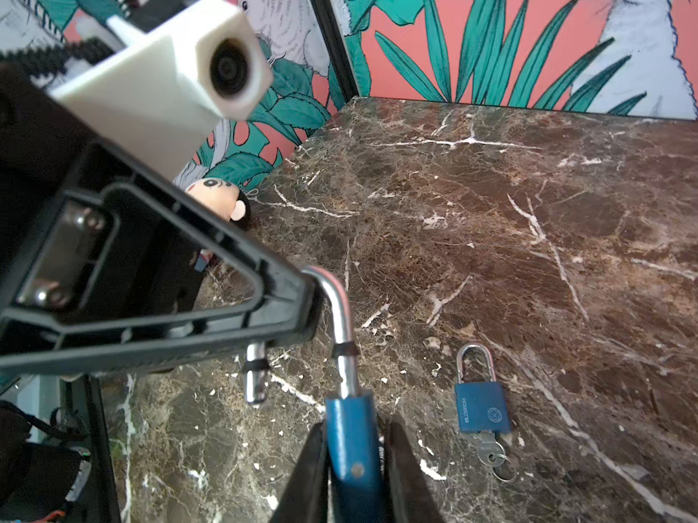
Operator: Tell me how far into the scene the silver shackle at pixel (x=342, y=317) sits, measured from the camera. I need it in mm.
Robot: Its depth is about 83 mm.
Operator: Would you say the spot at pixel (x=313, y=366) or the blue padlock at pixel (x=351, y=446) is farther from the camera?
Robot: The spot at pixel (x=313, y=366).
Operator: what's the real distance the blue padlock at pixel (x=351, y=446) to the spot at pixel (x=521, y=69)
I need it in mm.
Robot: It comes to 571 mm.
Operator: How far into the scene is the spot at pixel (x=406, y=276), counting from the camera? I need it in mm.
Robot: The spot at pixel (x=406, y=276) sits about 348 mm away.
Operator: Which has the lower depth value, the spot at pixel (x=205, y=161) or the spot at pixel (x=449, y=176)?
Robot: The closer one is the spot at pixel (x=449, y=176).
